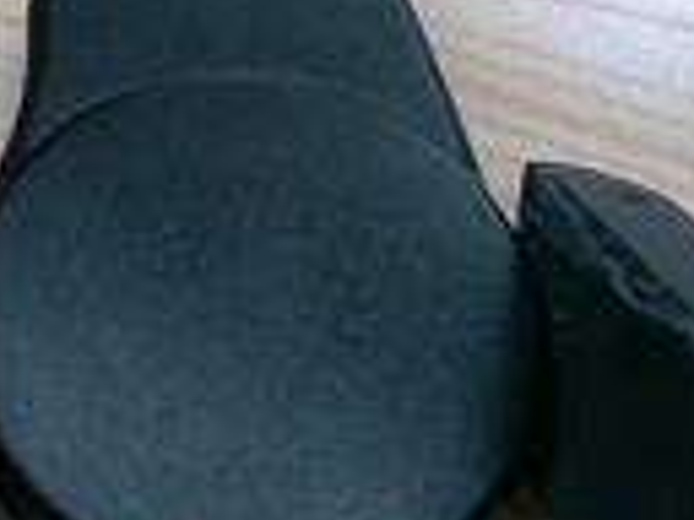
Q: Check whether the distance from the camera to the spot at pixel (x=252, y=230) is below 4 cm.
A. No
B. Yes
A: A. No
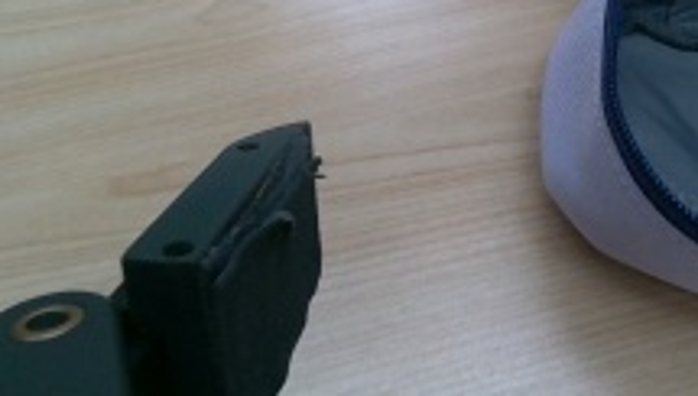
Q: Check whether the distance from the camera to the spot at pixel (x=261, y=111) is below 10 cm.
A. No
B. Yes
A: A. No
